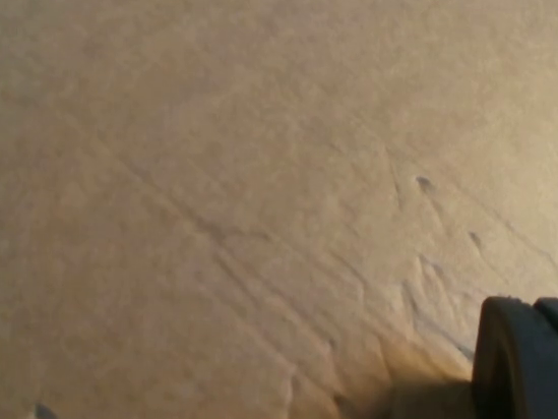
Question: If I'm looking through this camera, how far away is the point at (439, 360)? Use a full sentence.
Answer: The photo places the point at (439, 360) at a depth of 11.1 cm.

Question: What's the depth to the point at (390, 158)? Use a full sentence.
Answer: The camera depth at the point at (390, 158) is 13.9 cm.

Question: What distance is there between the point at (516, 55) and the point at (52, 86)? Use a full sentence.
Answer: The direct distance between the point at (516, 55) and the point at (52, 86) works out to 13.4 cm.

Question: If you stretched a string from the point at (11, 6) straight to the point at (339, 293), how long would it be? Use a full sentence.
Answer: Measured in 3D, the distance from the point at (11, 6) to the point at (339, 293) is 8.8 cm.

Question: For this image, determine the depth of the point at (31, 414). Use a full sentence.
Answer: The z-distance from the camera to the point at (31, 414) is 8.4 cm.

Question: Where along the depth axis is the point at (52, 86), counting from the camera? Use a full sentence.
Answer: Relative to the camera, the point at (52, 86) sits at a depth of 11.9 cm.

